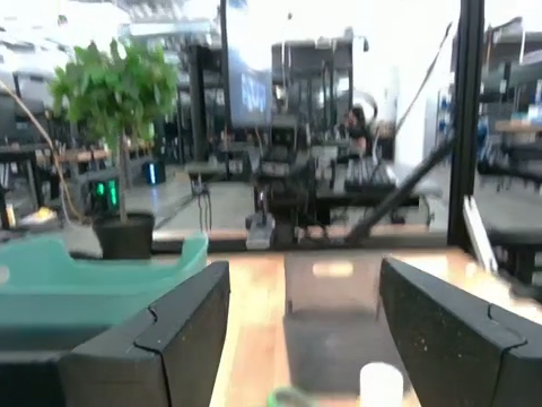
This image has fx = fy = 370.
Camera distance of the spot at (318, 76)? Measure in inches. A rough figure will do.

Around 192in.

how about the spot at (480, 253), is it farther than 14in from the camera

Yes.

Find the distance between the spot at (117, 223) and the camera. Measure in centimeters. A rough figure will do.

Around 70cm.

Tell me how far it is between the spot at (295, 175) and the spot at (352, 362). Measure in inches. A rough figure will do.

Around 14in.

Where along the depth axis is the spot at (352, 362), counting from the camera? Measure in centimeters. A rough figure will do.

Around 35cm.

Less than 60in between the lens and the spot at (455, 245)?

Yes.

